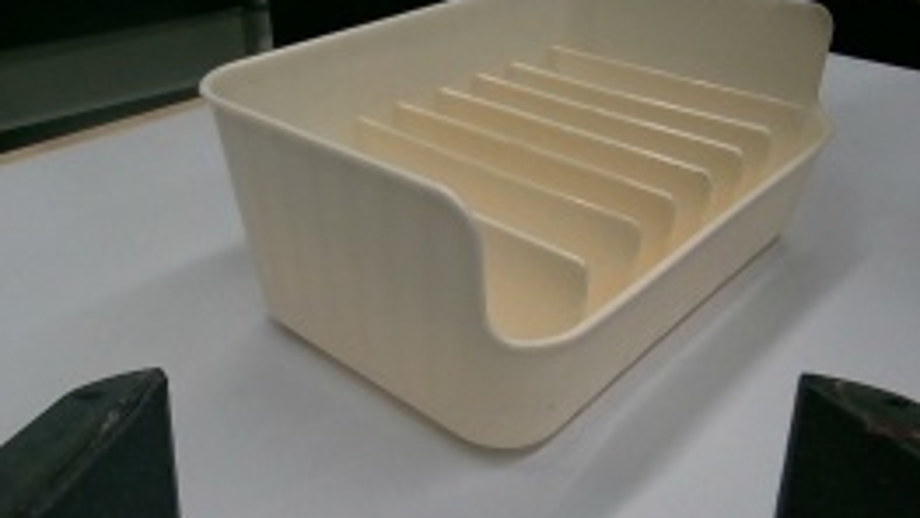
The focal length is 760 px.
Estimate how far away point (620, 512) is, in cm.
22.5
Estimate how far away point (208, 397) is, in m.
0.268
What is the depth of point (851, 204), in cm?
37.1
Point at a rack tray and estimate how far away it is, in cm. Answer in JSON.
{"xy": [400, 246], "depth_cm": 21.0}
